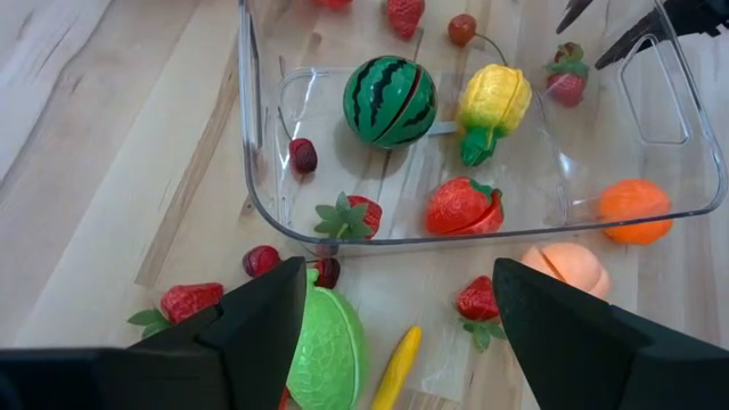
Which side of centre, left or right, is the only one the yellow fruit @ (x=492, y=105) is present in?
right
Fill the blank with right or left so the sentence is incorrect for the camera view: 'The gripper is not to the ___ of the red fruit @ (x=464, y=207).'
left
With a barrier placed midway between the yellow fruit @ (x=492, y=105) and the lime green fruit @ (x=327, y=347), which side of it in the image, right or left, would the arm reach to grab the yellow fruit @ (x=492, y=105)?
right
